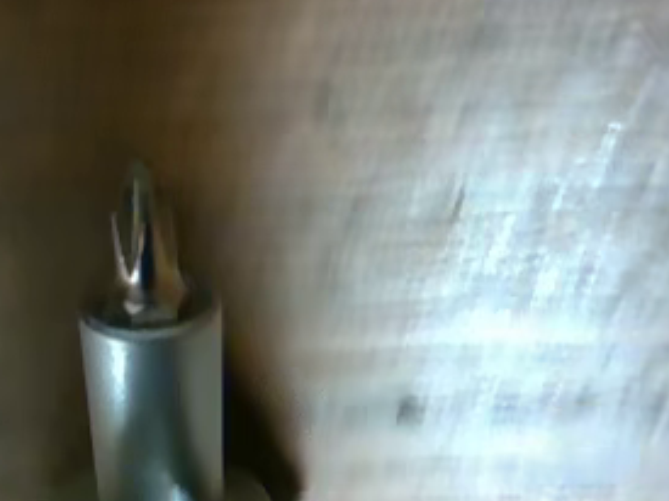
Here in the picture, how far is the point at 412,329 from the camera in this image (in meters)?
0.083

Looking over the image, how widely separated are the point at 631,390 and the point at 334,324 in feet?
0.111

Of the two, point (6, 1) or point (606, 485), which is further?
point (606, 485)

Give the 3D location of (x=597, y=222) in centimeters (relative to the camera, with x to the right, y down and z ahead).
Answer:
(2.3, -0.2, 7.7)

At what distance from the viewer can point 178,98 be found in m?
0.064

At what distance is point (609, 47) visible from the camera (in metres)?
0.067

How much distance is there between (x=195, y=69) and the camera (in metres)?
0.062

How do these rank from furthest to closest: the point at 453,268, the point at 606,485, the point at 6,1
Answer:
1. the point at 606,485
2. the point at 453,268
3. the point at 6,1

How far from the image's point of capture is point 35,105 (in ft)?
0.203

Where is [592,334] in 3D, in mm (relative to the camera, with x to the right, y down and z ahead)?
(25, 8, 86)

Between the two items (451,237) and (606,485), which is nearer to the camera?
(451,237)

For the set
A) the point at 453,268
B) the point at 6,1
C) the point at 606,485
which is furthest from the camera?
the point at 606,485

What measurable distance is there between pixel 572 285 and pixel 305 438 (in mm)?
33

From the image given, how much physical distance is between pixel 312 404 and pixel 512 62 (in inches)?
1.64

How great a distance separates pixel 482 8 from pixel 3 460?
71mm

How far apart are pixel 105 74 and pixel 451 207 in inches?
1.28

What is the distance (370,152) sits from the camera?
6.9 centimetres

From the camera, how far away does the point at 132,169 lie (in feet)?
0.219

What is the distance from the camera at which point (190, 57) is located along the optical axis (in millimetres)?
62

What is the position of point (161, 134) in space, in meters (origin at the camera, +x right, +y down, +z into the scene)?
(-0.015, -0.010, 0.065)

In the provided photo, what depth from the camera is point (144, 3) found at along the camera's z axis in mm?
58
